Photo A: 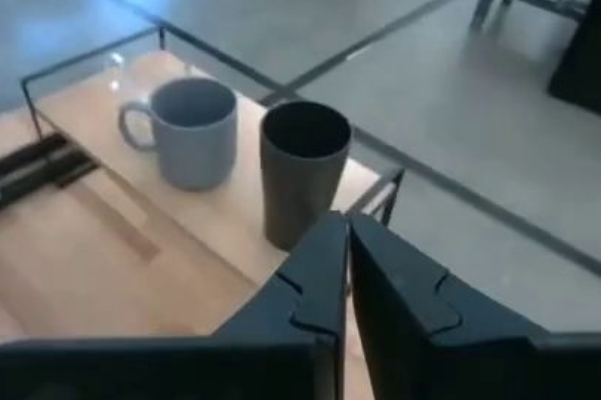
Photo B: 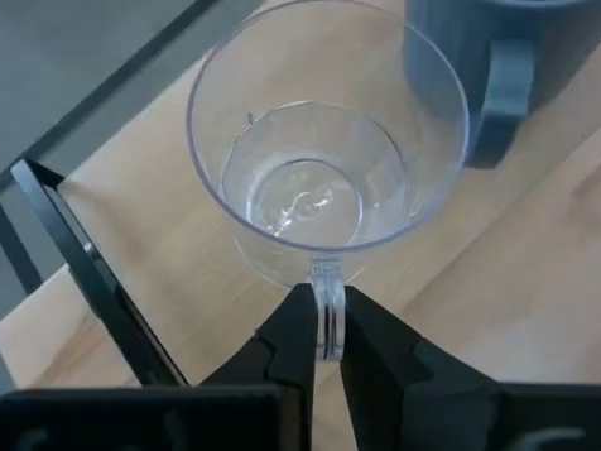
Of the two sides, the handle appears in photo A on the left.
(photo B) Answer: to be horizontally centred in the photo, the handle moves left.
